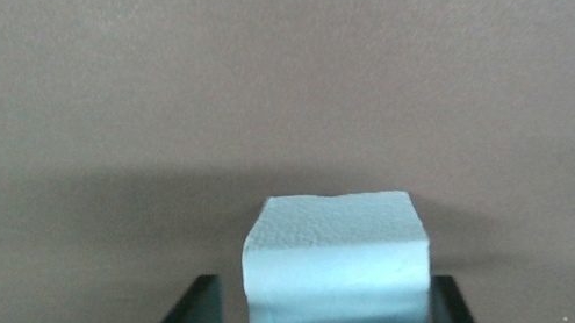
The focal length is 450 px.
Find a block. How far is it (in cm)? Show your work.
Pixel: (336, 268)
Edges: (248, 307), (427, 303)
Apparent size = √((427 − 248)² + (307 − 303)²) = 179 px
Actual size ≈ 5.5 cm
Depth = focal length × actual size ÷ apparent size = 450 × 5.5 ÷ 179 = 13.8 cm
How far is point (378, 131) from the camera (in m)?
0.193
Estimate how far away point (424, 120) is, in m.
0.192
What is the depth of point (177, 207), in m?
0.196
